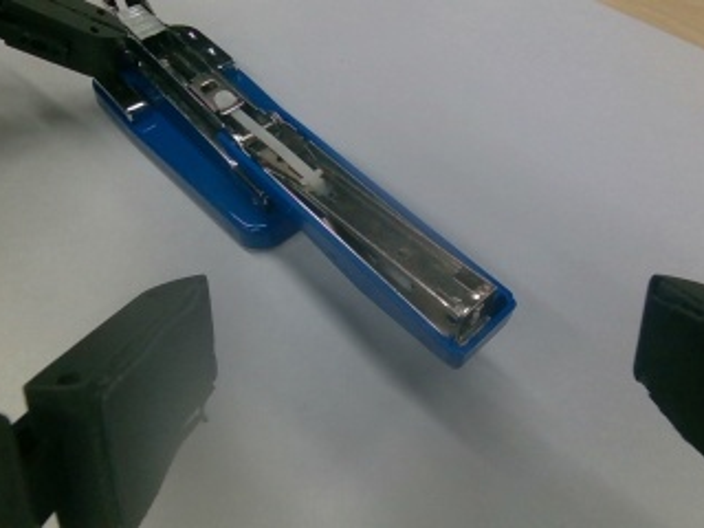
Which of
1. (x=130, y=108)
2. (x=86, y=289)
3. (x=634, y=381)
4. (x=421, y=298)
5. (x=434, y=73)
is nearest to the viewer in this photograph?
(x=421, y=298)

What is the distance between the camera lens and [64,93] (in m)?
0.236

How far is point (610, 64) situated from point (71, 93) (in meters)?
0.264

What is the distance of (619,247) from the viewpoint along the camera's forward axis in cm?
17.4

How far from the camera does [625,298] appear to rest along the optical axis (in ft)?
0.534

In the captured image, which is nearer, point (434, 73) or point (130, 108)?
point (130, 108)

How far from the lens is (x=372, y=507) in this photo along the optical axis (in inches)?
5.24

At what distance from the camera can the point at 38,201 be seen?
0.199m

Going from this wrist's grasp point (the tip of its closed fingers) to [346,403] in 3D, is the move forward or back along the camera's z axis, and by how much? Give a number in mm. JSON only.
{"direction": "forward", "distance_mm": 37}

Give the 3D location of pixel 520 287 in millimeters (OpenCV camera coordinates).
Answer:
(60, 8, 168)

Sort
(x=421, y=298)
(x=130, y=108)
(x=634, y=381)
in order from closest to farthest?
1. (x=421, y=298)
2. (x=634, y=381)
3. (x=130, y=108)

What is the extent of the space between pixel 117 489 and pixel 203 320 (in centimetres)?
3.1

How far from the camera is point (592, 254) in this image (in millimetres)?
173

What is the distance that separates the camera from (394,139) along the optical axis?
0.210 metres

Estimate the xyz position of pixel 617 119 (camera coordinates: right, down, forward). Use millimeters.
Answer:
(121, -66, 210)

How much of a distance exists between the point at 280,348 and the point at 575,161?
0.144 m

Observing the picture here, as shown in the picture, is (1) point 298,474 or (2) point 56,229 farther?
(2) point 56,229

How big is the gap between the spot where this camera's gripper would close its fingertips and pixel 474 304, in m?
0.017

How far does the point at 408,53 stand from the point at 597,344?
169mm

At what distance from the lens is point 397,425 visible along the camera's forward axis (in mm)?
145

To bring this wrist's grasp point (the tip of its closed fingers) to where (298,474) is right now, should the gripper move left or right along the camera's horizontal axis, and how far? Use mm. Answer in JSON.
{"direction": "left", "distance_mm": 31}

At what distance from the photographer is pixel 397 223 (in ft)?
0.461

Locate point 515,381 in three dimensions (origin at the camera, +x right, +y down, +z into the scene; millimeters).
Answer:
(52, 38, 149)

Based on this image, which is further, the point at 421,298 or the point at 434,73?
the point at 434,73

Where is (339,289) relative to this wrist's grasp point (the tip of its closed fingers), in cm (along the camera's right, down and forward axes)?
(-2.0, 0.3, 5.9)

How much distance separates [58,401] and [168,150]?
0.157 metres
